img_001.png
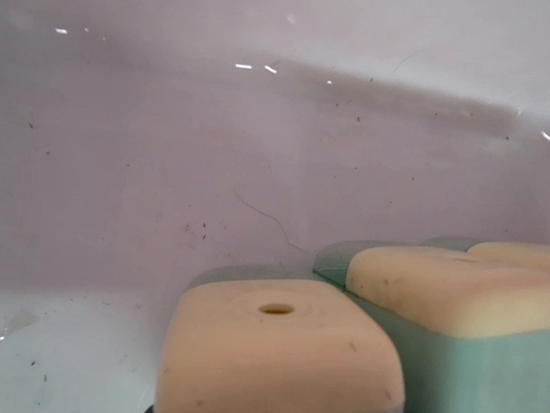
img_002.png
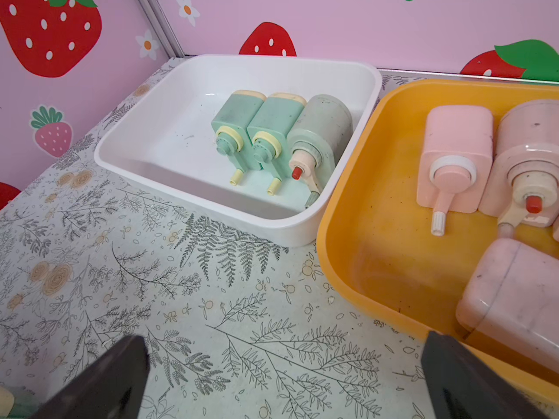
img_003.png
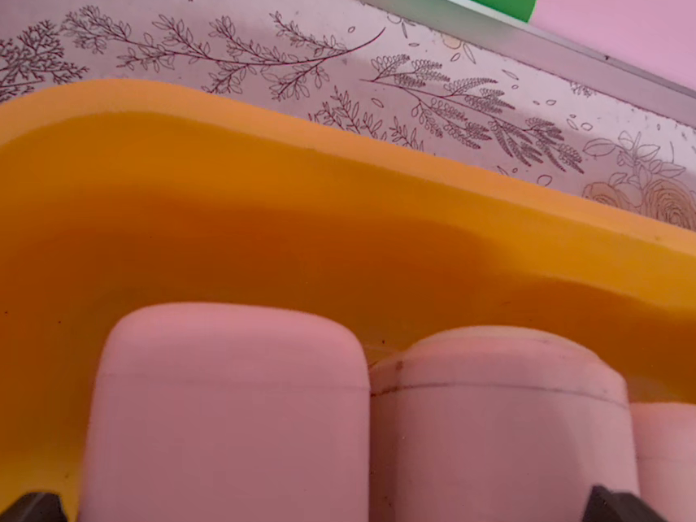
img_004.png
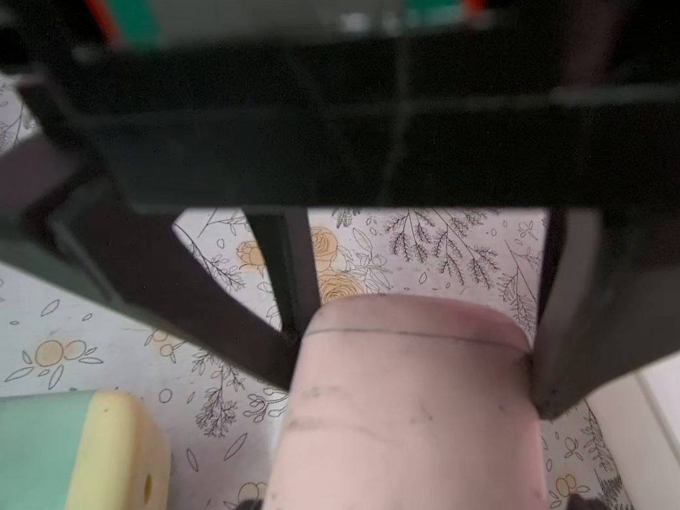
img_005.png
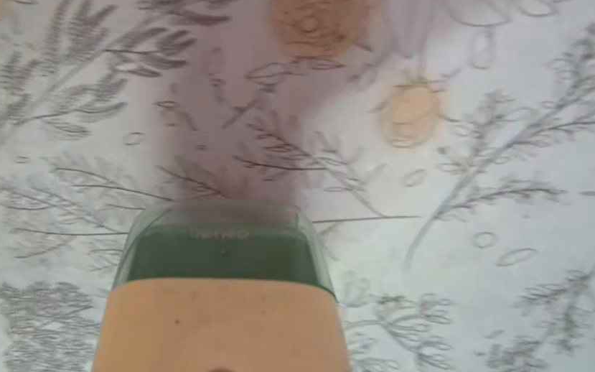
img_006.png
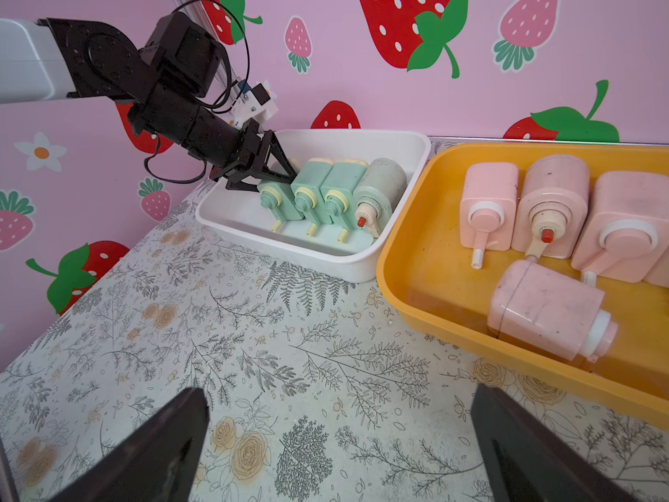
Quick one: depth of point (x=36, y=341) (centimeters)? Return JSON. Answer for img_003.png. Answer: {"result_cm": 15.5}
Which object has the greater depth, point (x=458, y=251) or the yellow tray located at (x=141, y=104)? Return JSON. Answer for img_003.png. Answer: {"result": "point (x=458, y=251)"}
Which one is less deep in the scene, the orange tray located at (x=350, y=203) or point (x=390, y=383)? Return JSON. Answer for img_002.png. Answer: {"result": "point (x=390, y=383)"}
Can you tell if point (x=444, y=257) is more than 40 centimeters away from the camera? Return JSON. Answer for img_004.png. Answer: {"result": false}
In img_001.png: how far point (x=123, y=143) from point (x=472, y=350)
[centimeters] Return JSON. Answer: {"result_cm": 13.0}
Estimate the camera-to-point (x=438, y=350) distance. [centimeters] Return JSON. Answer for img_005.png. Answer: {"result_cm": 19.4}
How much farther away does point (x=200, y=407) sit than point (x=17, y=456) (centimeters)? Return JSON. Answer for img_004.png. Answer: {"result_cm": 9.1}
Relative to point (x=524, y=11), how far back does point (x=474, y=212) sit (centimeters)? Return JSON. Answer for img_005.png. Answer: {"result_cm": 2.9}
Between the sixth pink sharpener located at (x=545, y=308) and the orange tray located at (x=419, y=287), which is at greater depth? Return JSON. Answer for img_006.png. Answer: {"result": "orange tray"}
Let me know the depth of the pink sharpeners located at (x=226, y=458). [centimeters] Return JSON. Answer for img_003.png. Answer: {"result_cm": 8.8}
